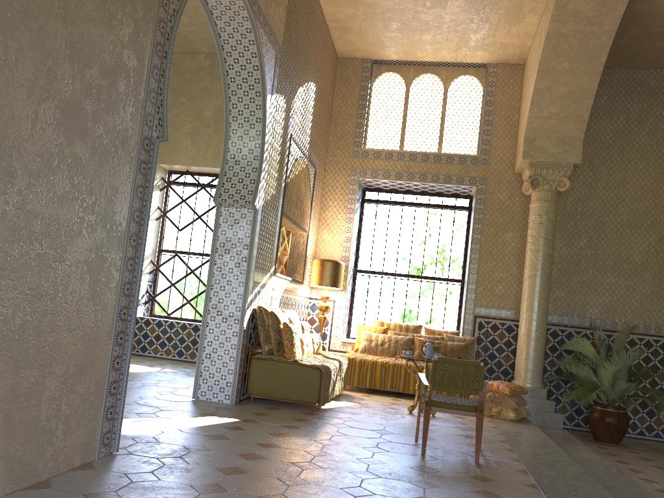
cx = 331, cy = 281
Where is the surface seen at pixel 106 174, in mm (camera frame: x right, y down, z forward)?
(-1958, -927, 4975)

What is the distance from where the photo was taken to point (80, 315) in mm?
4811

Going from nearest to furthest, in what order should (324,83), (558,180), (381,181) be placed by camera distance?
(558,180), (324,83), (381,181)

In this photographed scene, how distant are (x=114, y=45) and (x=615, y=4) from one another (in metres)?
8.95

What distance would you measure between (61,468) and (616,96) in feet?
44.2

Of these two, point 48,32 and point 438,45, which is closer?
point 48,32

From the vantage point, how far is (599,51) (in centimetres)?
1087

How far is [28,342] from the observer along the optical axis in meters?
4.22

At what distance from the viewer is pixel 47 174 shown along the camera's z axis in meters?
4.24

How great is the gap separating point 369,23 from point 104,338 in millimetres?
9969

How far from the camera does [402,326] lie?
13.4m

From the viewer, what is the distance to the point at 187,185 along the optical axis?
50.8 ft

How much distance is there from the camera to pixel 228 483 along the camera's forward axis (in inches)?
198

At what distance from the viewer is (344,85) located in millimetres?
14280

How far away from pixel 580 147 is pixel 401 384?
6286 millimetres

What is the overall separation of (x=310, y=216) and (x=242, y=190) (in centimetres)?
403

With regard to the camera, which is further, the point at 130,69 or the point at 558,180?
the point at 558,180

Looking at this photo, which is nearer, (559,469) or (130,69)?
(130,69)

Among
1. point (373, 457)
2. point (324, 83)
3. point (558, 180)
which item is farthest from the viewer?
point (324, 83)

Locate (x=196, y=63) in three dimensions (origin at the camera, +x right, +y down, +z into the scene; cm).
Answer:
(-353, -567, 1499)

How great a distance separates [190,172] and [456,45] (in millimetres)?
7440

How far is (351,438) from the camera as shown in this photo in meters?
7.52

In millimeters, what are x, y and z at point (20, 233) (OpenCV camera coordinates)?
(-2183, -336, 4023)
